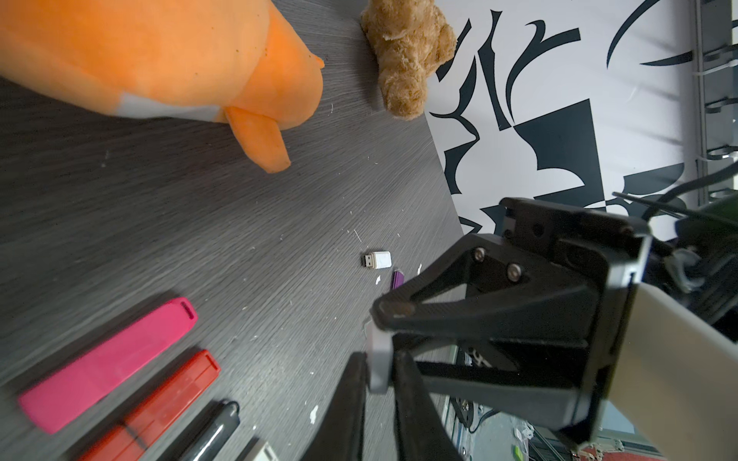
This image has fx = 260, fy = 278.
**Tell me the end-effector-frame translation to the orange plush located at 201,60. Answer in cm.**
left by 6.9; up by 9.6; forward by 5.6

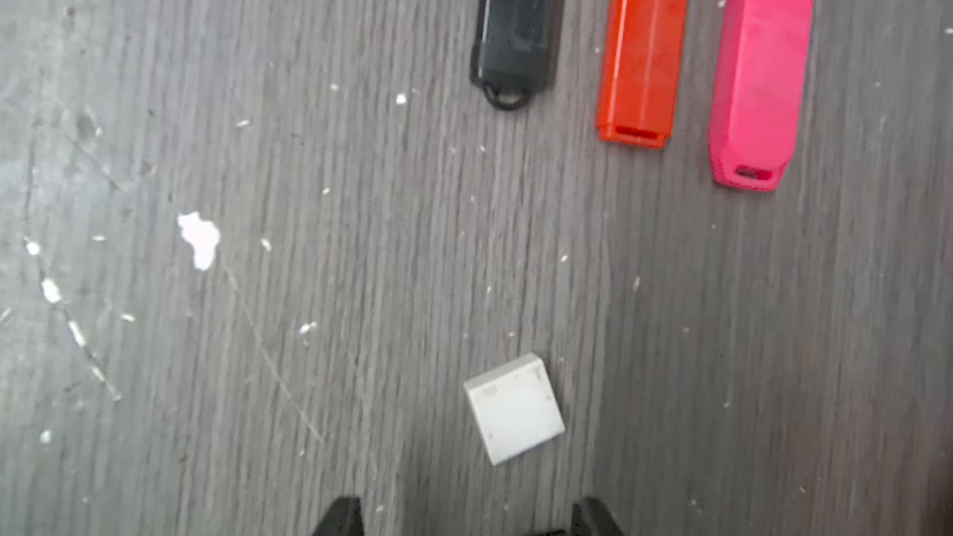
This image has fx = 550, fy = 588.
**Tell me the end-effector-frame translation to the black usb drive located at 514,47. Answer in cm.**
right by 0.7; up by 6.4; forward by 5.7

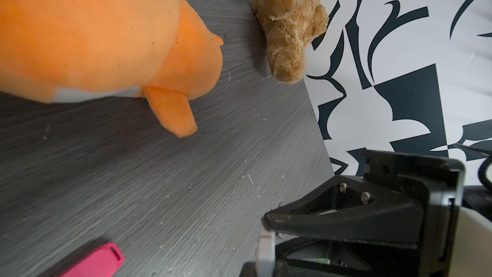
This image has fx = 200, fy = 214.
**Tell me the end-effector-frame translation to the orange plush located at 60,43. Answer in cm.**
left by 7.4; up by 9.0; forward by 2.2

